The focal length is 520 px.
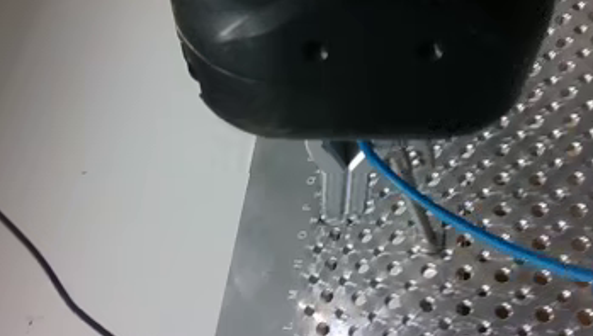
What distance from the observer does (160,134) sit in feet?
4.614

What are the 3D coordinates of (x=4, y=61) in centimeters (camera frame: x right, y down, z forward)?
(-101.6, -36.9, 182.1)

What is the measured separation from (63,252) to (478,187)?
4.041 ft

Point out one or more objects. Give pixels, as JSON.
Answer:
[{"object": "blue cable", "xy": [490, 240]}]

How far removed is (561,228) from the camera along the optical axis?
0.290m

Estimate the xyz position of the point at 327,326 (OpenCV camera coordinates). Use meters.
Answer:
(0.018, 0.096, 0.310)

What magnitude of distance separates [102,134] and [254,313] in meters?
1.283

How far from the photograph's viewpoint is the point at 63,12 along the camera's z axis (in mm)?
1828

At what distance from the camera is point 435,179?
0.329 metres

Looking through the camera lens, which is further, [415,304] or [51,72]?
[51,72]

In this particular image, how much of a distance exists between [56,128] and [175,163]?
1.579 ft

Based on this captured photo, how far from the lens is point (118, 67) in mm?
1600

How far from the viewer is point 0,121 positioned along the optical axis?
1.677 m

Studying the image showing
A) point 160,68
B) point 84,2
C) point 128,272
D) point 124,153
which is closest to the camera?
point 128,272

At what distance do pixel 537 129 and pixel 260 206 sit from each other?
0.187 m

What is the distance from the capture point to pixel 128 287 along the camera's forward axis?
118.2 centimetres

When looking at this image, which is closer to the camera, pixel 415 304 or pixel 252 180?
pixel 415 304

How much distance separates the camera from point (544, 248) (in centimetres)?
28.8
